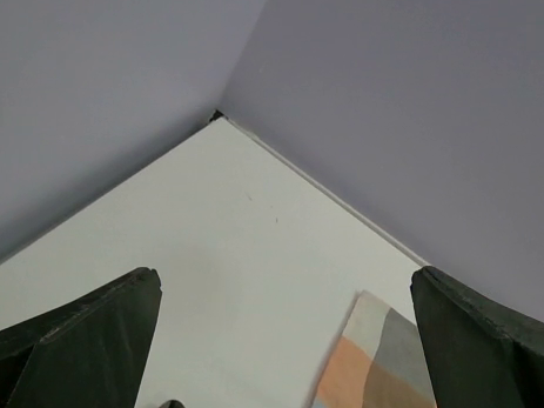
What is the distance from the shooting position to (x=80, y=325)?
0.10 m

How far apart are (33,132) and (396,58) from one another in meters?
0.48

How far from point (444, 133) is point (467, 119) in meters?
0.04

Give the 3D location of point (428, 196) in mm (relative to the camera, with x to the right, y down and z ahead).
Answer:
(257, -11, 741)

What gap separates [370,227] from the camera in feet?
2.56

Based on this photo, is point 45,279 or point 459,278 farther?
point 459,278

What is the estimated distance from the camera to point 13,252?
50.6 centimetres

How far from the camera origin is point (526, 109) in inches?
24.34

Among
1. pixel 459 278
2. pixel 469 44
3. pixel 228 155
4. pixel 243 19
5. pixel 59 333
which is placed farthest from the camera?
pixel 459 278

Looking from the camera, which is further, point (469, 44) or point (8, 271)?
point (469, 44)

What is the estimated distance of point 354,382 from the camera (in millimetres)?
527

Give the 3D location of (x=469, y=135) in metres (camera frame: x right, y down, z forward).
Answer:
(0.294, -0.101, 0.667)

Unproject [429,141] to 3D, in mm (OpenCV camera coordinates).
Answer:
(243, -96, 697)

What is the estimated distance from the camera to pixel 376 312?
63.0 centimetres

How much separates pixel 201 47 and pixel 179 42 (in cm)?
6.3

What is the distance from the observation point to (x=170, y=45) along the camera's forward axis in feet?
1.74

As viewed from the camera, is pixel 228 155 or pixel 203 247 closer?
pixel 203 247

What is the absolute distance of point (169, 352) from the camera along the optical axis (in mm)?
455

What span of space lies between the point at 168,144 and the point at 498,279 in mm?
592

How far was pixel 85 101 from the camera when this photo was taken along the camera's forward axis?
45.3 cm

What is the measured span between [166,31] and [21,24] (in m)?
0.19

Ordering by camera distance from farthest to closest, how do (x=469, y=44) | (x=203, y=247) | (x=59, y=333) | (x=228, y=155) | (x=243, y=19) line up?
(x=228, y=155) → (x=243, y=19) → (x=469, y=44) → (x=203, y=247) → (x=59, y=333)

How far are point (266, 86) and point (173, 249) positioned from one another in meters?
0.35
